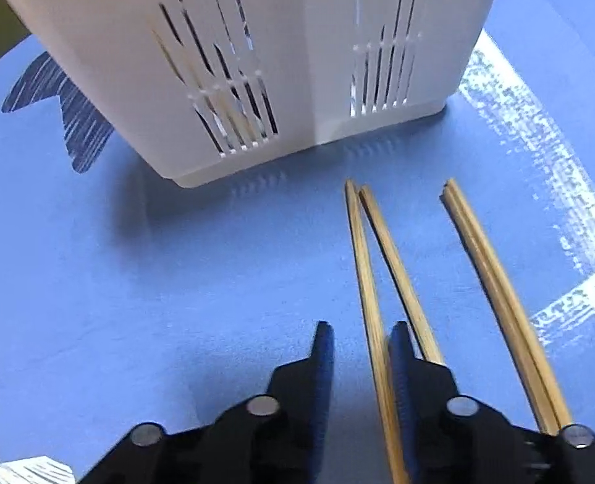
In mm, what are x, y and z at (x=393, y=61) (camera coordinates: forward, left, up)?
(118, -31, 62)

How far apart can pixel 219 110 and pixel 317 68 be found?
35 millimetres

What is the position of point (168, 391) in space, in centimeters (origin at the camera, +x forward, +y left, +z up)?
(14.4, 5.5, -6.1)

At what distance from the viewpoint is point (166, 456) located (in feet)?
0.223

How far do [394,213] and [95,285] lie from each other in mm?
141

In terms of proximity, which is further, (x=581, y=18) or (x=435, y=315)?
(x=581, y=18)

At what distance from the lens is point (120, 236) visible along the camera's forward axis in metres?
0.167

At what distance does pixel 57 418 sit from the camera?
0.147 meters

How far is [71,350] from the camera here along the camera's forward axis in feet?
0.510

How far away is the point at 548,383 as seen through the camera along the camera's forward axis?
0.120 meters

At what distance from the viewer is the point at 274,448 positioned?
0.235 ft

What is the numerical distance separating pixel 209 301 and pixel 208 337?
0.048 ft

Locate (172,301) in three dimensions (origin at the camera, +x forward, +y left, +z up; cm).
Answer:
(15.5, 5.4, -2.5)

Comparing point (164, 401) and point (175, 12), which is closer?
point (175, 12)

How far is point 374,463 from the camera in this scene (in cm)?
12.6

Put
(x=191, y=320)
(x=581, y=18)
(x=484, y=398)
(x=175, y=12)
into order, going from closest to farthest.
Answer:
(x=175, y=12), (x=484, y=398), (x=191, y=320), (x=581, y=18)

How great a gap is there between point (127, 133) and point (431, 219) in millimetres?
122

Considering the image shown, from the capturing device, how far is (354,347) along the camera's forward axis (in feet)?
0.459

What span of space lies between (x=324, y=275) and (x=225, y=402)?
0.213ft

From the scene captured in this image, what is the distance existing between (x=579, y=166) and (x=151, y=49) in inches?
7.46

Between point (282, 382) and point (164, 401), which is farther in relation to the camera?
point (164, 401)

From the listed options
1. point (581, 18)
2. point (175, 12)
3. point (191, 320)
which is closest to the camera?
point (175, 12)

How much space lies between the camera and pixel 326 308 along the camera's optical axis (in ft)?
0.478
